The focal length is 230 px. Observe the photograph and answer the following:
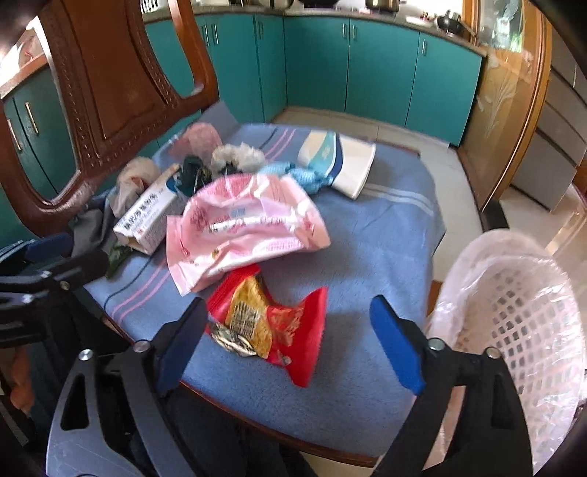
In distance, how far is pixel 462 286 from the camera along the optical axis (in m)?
0.120

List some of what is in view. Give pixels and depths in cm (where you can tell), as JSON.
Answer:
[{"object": "blue chair cushion", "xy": [385, 238], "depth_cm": 21.1}, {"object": "white basket", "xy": [514, 311]}, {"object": "red snack wrapper", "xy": [294, 331], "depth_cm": 14.0}, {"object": "pink plastic bag", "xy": [246, 222], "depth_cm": 17.9}]

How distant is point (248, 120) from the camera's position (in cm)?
112.5

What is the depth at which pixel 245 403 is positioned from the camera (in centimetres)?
12.7

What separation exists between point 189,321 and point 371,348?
0.130 m

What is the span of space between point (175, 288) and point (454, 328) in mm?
228

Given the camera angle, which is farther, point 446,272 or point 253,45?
point 253,45

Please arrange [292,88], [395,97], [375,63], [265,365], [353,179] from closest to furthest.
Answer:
1. [265,365]
2. [353,179]
3. [375,63]
4. [395,97]
5. [292,88]

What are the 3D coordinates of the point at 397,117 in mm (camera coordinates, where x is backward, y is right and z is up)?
(-1238, 718, 812)

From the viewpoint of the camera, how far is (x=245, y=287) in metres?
0.162

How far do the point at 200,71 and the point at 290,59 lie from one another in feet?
4.040

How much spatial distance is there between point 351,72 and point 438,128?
2.256 ft

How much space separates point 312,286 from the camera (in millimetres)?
187

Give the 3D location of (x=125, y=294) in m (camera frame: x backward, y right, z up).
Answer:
(-0.182, -0.169, -0.058)

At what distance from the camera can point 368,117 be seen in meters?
1.333

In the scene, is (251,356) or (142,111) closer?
(251,356)

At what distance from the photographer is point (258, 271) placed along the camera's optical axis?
173mm

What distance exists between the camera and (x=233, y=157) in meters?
0.245
